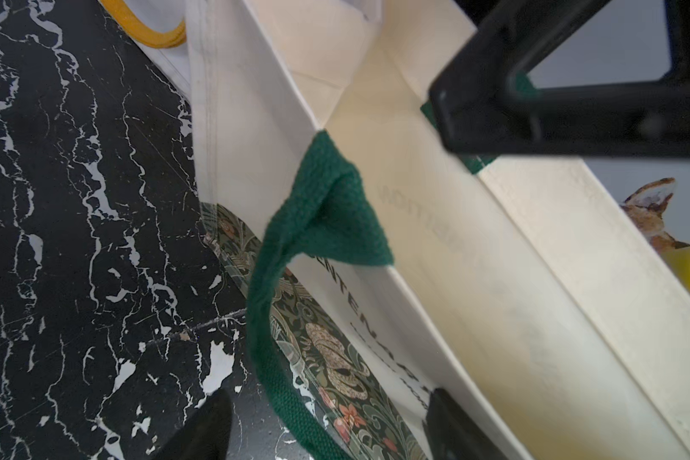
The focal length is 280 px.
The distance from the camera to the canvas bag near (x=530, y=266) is 15 centimetres.
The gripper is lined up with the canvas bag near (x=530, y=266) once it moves 11 centimetres to the right and 1 centimetre up.
